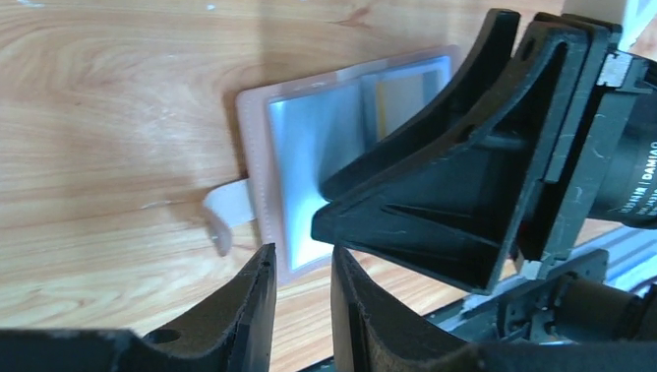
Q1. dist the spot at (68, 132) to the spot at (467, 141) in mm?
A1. around 151 millimeters

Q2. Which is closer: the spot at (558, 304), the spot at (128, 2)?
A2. the spot at (128, 2)

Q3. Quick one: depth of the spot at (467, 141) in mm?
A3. around 154 millimeters

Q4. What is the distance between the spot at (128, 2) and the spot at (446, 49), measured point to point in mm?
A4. around 192 millimeters

